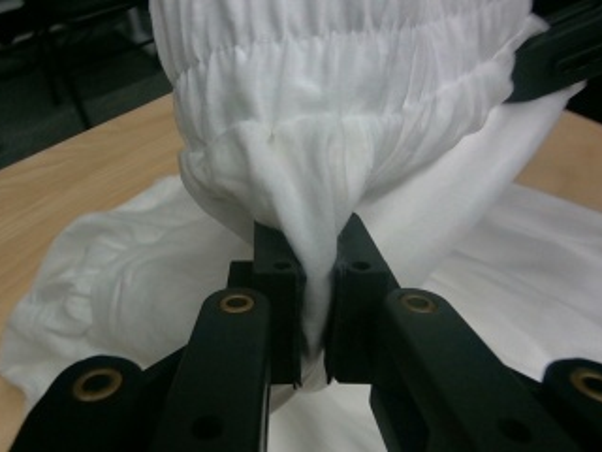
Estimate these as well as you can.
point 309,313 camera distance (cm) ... 8.7
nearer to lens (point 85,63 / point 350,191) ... point 350,191
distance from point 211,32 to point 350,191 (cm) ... 4.8
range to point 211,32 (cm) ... 9.0
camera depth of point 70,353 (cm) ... 23.2
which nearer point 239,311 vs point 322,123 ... point 239,311
